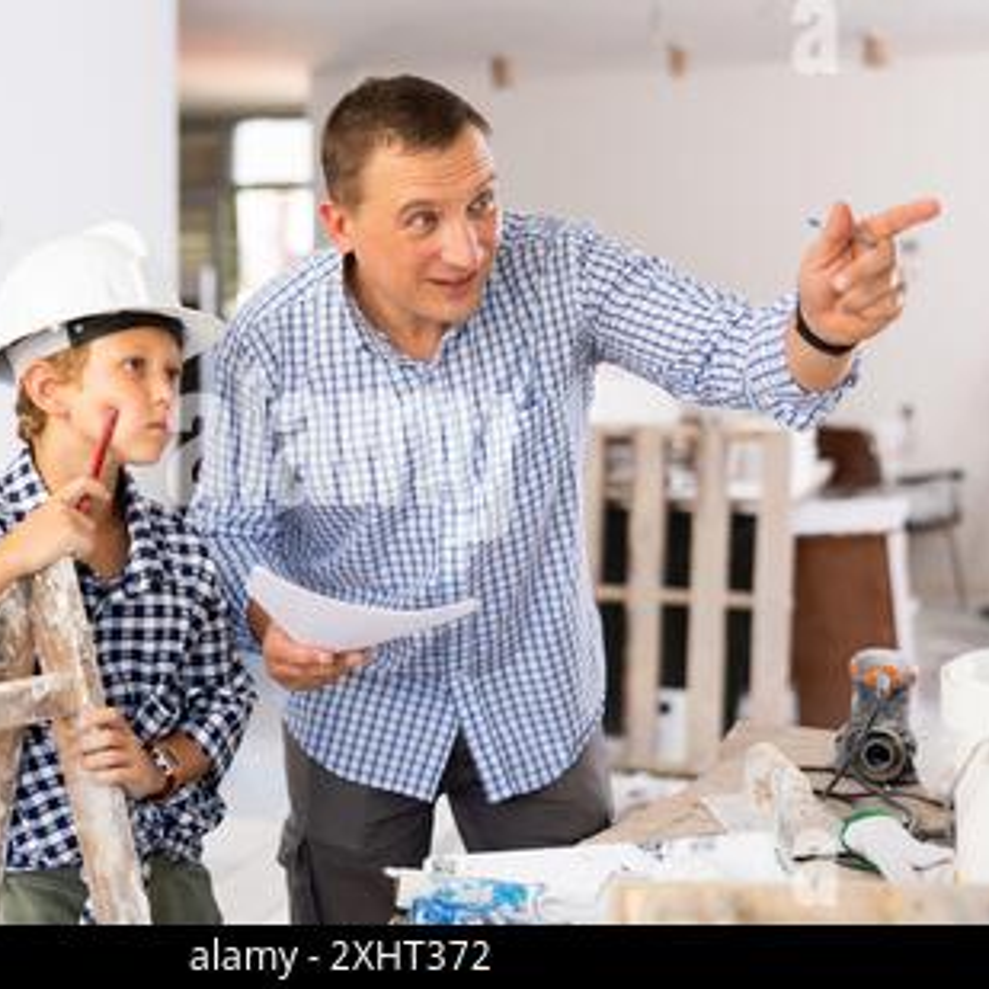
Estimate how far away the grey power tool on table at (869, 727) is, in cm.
194.2
